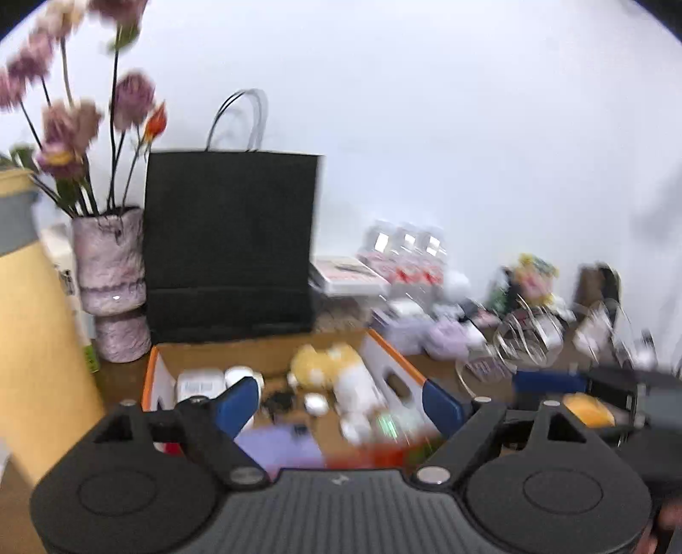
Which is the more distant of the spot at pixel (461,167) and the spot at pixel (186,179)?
The spot at pixel (461,167).
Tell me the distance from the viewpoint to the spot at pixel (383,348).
44.3 cm.
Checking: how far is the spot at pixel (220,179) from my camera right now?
39.1 cm.
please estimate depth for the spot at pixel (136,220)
37.4 cm.
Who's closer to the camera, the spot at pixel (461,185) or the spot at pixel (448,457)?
The spot at pixel (448,457).
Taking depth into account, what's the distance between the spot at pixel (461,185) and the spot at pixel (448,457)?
67.5 cm.
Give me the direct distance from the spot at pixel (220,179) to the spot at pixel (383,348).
32.6 cm.
